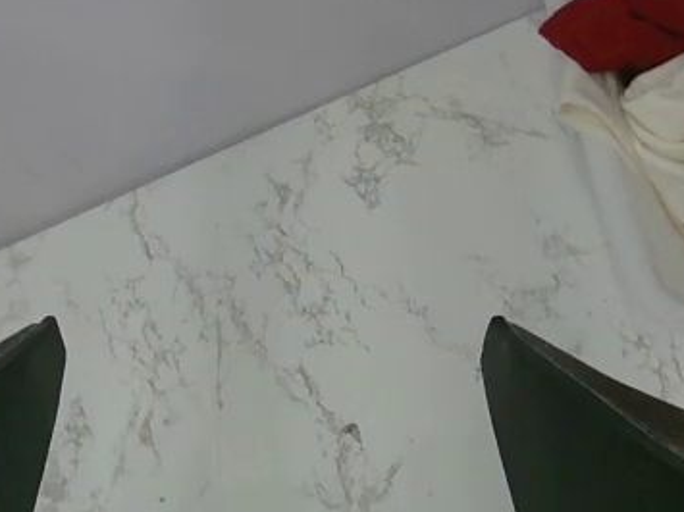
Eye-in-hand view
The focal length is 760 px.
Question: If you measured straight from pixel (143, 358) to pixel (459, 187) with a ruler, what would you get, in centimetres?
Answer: 30.5 centimetres

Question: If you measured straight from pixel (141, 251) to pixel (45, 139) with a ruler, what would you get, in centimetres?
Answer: 14.2 centimetres

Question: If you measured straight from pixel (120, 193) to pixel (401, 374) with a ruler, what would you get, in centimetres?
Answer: 39.8 centimetres

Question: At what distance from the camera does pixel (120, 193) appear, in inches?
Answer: 30.7 inches

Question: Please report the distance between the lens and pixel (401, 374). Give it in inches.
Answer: 20.9 inches

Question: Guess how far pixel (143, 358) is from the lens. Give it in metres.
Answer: 0.648 metres

